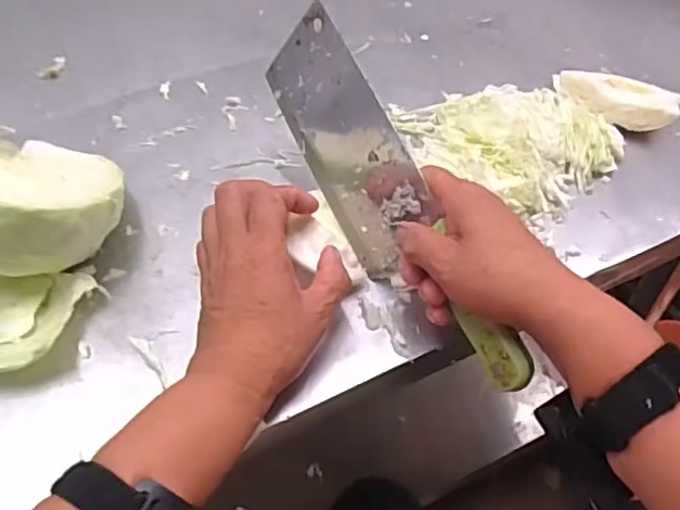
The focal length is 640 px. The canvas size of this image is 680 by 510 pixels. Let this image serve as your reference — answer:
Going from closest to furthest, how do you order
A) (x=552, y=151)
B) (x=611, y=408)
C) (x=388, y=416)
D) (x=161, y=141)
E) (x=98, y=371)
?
(x=611, y=408)
(x=98, y=371)
(x=552, y=151)
(x=161, y=141)
(x=388, y=416)

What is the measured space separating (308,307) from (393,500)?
1.122 ft

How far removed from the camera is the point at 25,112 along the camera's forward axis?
603 mm

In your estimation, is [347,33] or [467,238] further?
[347,33]

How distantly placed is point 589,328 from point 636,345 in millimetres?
24

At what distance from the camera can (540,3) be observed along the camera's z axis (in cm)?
67.0

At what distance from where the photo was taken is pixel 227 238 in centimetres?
39.6

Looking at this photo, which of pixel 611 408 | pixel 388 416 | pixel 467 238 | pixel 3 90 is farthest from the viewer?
pixel 388 416

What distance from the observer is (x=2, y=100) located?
0.616 m

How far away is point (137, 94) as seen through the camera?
61.6cm

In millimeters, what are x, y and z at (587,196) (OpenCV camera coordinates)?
(198, -46, 492)

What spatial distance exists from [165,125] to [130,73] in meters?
0.094

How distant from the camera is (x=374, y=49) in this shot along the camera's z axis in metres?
0.632

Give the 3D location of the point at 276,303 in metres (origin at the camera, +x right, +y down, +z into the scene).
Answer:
(-0.035, 0.028, 0.370)

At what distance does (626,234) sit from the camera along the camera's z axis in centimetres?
46.6

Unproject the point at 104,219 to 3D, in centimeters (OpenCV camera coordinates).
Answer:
(-15.4, -2.3, 44.4)

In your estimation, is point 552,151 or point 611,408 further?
point 552,151

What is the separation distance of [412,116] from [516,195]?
0.142 metres

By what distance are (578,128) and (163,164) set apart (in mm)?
341

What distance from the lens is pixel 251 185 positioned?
16.16 inches

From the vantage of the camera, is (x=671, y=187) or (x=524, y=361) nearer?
(x=524, y=361)

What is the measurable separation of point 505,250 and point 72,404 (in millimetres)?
277

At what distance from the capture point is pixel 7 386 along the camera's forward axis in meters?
0.418
